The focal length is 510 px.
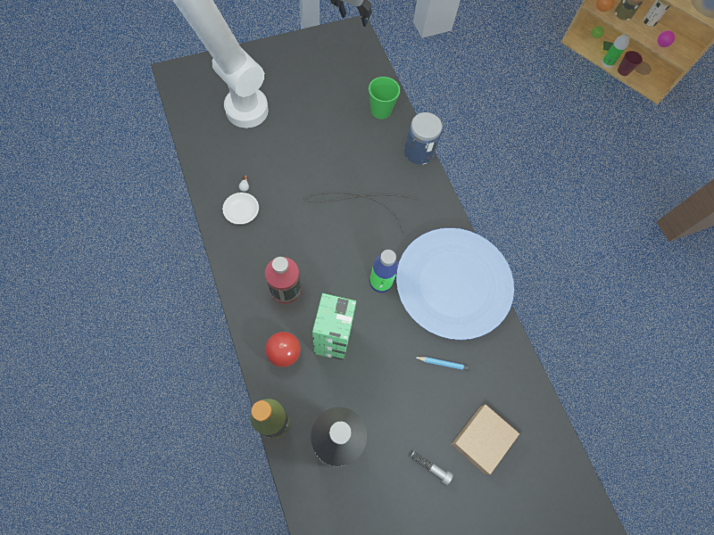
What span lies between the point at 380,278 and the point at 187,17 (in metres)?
0.618

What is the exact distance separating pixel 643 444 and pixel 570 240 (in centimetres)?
84.6

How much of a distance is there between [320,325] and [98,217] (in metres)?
1.598

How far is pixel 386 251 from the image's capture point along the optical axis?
101.5 centimetres

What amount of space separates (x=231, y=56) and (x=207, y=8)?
0.136m

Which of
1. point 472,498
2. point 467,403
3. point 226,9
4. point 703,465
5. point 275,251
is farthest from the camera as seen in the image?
point 226,9

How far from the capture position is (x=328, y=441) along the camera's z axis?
75.2cm

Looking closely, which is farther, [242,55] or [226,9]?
[226,9]

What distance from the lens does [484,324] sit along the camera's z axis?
3.638 ft

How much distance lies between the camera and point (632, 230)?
2241 mm

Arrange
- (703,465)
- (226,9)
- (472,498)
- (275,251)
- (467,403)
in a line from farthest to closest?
(226,9)
(703,465)
(275,251)
(467,403)
(472,498)

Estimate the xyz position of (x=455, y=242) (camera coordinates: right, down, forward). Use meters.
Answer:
(0.228, -0.057, 1.182)

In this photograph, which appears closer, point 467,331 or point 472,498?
point 472,498

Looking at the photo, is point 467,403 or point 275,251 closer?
point 467,403

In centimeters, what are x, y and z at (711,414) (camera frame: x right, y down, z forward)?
(136.2, 56.4, 196.2)

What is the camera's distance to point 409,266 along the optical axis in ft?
3.774

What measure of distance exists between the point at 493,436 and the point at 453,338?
0.209 m

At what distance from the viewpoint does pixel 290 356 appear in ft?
3.339

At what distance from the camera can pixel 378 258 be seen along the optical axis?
1039mm

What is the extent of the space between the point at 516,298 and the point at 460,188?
1.782 ft

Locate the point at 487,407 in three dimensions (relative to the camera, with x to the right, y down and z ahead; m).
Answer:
(0.262, 0.280, 1.023)

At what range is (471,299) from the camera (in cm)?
114.1

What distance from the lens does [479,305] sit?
113.7cm
